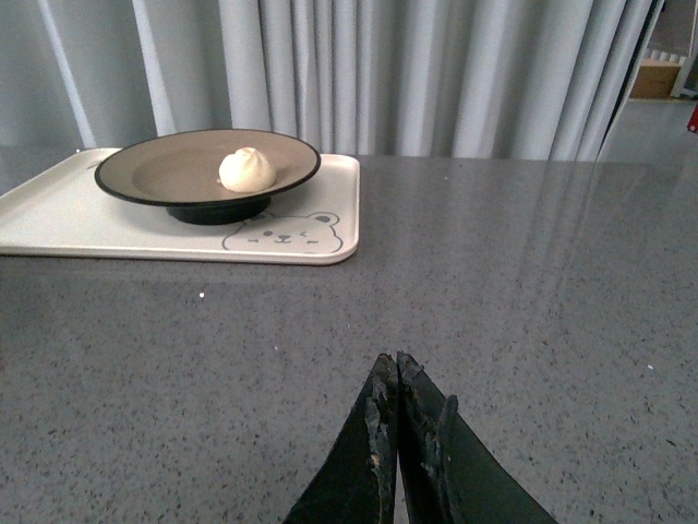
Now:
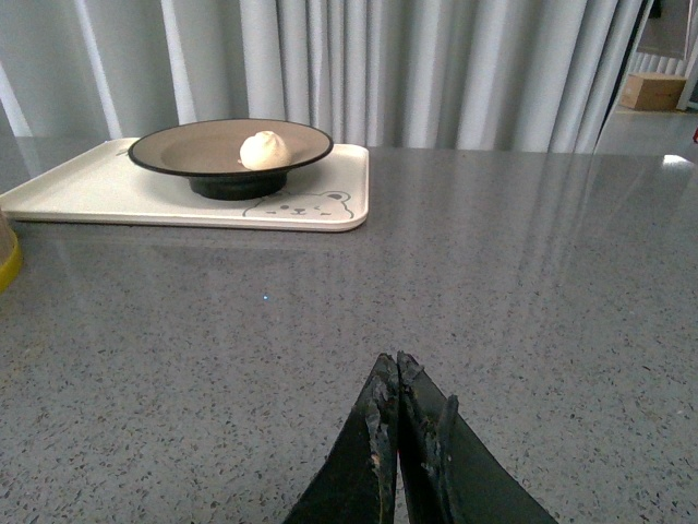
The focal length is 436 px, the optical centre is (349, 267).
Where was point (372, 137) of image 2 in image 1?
[363, 144]
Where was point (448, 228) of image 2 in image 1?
[446, 258]
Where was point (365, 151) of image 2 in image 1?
[356, 162]
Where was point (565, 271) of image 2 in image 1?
[574, 312]
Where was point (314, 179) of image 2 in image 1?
[300, 198]
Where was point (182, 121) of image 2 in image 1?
[159, 129]
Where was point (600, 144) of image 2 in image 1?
[604, 149]
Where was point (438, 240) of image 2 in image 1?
[435, 274]
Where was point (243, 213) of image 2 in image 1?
[222, 242]
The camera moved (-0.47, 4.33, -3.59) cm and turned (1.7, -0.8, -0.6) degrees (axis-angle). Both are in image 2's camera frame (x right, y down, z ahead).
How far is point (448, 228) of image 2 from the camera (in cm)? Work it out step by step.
In image 1: (446, 258)
Lens distortion: small
Corrected for the turn = (446, 258) rotated by (-1.7, 0.8, 0.6) degrees = (452, 272)
Shift in y = 272 - 228 = 44 px
Pixels from centre = 272 - 267 = 5 px
Depth = (focal length · move down - pixels from centre · move ahead) / shift = (436 · 4.33 - 5 · (-3.59)) / 44 = (1887.88 - (-17.95)) / 44 = 1905.83 / 44 = 43.3 cm
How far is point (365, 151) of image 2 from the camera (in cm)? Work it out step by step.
In image 1: (356, 162)
Lens distortion: small
Corrected for the turn = (356, 162) rotated by (-1.7, 0.8, 0.6) degrees = (363, 176)
Shift in y = 176 - 151 = 25 px
Pixels from centre = 176 - 267 = -91 px
Depth = (focal length · move down - pixels from centre · move ahead) / shift = (436 · 4.33 - (-91) · (-3.59)) / 25 = (1887.88 - 326.69) / 25 = 1561.19 / 25 = 62.4 cm
